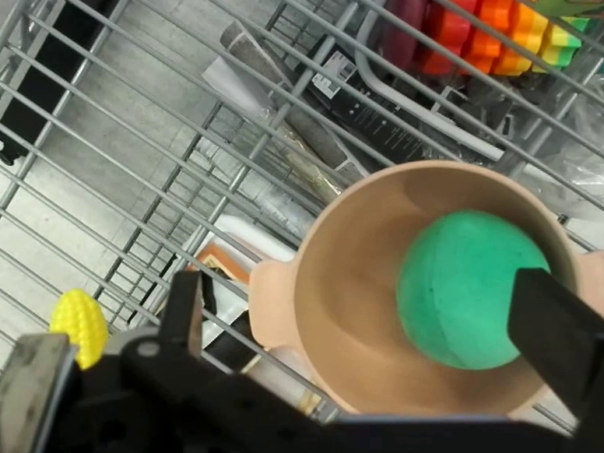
Figure out the depth difference between the spot at <50, 169> and the closer ball near <460, 290>
(Unit: millimetres)
763 mm
Is the spot at <95, 417> or the spot at <570, 449> the nearer one?
the spot at <570, 449>
Give the depth of the spot at <575, 330> relative to the camera. (Unit: millimetres)
136 mm
Give the 3D distance separating the spot at <349, 218> and the ball near <460, 290>. (Unit: millimetres)
61 mm
depth of the spot at <127, 356>
(Unit: millimetres)
112 mm
How far does the camera sit from the spot at <602, 415>? (Unit: millimetres)
93 mm
